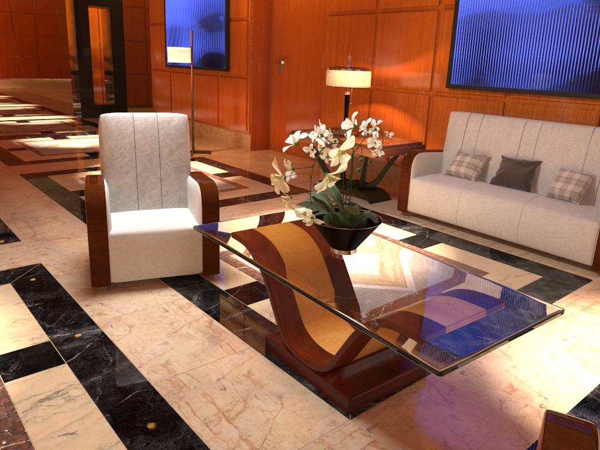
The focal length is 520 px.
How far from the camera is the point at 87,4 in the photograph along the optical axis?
1032 cm

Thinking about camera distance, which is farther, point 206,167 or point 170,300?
point 206,167

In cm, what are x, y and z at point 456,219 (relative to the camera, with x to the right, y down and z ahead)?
(129, 13, 428)

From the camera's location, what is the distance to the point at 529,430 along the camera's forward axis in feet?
6.48

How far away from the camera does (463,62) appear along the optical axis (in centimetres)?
479

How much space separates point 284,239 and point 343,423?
87cm

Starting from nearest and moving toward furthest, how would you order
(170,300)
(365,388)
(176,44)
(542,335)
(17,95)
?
(365,388)
(542,335)
(170,300)
(176,44)
(17,95)

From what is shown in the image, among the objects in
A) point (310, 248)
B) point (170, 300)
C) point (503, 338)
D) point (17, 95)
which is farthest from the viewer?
point (17, 95)

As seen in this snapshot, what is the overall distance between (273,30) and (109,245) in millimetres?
5367

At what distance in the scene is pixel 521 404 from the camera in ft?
7.00

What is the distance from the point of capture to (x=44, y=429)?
1878 millimetres

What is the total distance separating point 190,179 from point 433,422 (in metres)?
2.07

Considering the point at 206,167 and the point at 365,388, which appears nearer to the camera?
the point at 365,388

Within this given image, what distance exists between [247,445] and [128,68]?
41.7 ft

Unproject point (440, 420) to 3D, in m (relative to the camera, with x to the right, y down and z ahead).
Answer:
(0.55, 0.84, 2.01)

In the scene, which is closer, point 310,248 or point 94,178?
point 310,248

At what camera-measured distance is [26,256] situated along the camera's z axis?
3439 millimetres

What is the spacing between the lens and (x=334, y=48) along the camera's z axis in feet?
19.9

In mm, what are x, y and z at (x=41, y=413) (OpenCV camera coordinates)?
(-974, 791, 1959)

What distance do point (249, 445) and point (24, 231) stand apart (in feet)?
9.52

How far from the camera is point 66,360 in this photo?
2.31 m

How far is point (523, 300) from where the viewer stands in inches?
76.4

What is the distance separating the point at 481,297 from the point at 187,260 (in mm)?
1767
